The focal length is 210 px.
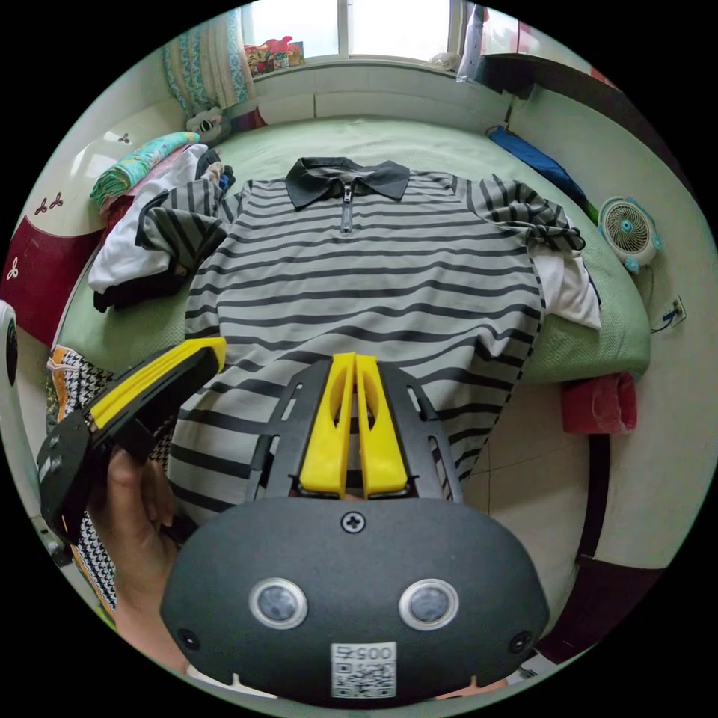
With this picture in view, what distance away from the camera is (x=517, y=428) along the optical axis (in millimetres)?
636

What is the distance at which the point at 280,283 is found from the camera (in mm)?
255

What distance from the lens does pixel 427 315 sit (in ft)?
0.743

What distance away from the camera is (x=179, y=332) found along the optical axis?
258 mm

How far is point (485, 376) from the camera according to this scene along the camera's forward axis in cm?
20.7

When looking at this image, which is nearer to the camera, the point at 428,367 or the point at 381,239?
the point at 428,367

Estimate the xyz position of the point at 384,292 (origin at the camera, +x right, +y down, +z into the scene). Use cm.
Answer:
(2.7, -8.7, 24.3)

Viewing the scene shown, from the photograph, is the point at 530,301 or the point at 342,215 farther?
the point at 342,215

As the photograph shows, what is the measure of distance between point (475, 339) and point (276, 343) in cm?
21.5

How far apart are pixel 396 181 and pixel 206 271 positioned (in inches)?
15.32

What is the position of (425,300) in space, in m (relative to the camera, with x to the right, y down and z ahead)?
(0.074, -0.074, 0.232)

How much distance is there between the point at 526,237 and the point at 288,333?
0.364m

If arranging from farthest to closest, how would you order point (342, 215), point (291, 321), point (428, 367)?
point (342, 215) → point (291, 321) → point (428, 367)

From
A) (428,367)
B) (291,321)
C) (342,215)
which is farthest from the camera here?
(342,215)

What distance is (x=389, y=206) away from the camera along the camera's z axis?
303 mm

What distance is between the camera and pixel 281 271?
261mm

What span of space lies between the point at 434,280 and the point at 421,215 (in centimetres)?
15.4

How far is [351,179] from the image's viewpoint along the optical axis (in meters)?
0.305

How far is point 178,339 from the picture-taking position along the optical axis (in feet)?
0.839

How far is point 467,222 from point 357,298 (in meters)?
0.232

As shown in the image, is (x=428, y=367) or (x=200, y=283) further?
(x=200, y=283)

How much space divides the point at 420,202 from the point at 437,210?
39mm

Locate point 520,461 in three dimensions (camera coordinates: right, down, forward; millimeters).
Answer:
(589, 362, 600)
